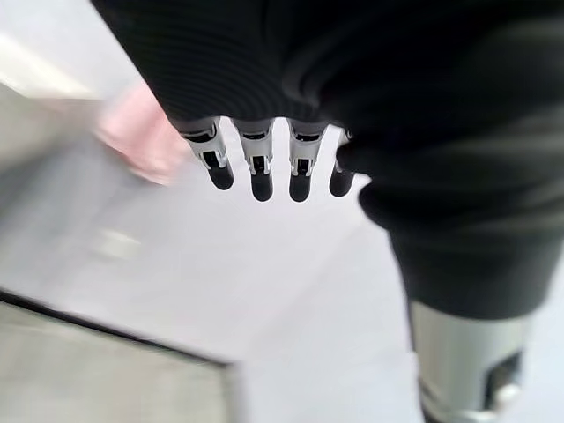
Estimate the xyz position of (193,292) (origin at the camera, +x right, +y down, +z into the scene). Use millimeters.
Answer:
(-339, 227, 969)

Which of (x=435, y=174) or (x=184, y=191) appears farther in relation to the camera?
(x=184, y=191)

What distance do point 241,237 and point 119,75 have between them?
0.528m

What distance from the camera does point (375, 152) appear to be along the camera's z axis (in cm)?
6.5

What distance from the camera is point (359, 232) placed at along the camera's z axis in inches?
40.46

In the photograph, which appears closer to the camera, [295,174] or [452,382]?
[452,382]

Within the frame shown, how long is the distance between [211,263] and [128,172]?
376 mm

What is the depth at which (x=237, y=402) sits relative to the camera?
1056 mm

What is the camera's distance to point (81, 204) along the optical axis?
727 millimetres

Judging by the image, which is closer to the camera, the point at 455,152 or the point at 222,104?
the point at 455,152

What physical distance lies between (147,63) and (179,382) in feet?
3.723

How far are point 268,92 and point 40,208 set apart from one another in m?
0.890

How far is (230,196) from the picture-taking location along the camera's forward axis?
83.6 cm

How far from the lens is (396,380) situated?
0.755 metres

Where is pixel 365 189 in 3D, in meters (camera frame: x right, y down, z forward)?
(0.023, -0.012, 0.084)

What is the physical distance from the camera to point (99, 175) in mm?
703

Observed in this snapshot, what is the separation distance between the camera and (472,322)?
0.279 feet

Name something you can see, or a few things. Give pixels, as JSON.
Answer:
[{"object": "pale grey wall", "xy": [291, 292]}, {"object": "dark baseboard", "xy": [107, 327]}, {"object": "blurred pink cloth", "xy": [142, 142]}]
